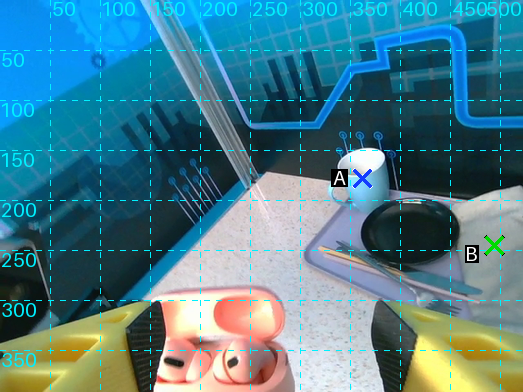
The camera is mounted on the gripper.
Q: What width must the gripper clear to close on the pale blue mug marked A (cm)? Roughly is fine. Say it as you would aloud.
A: ten centimetres
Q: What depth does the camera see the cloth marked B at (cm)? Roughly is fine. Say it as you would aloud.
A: forty-four centimetres
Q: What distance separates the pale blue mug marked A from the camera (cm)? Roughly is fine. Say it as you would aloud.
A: fifty-five centimetres
